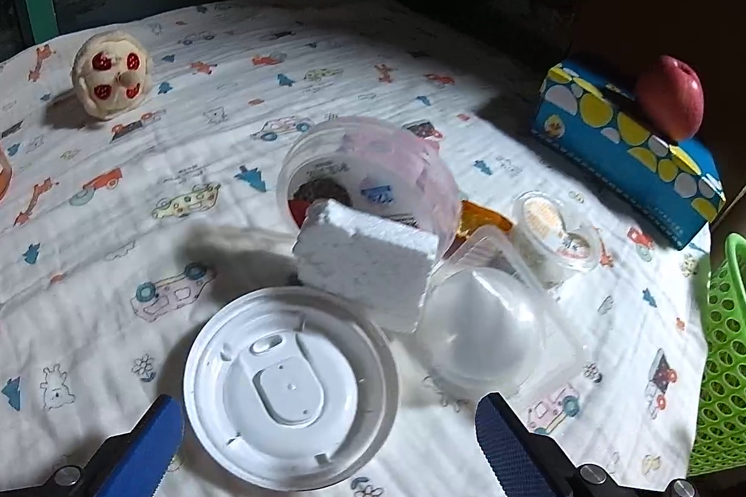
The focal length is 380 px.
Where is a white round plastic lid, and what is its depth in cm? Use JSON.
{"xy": [291, 381], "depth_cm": 17.7}
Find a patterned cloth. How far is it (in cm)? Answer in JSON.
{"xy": [13, 340], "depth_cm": 16.9}
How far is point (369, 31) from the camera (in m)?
0.460
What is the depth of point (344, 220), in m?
0.153
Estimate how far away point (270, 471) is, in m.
0.153
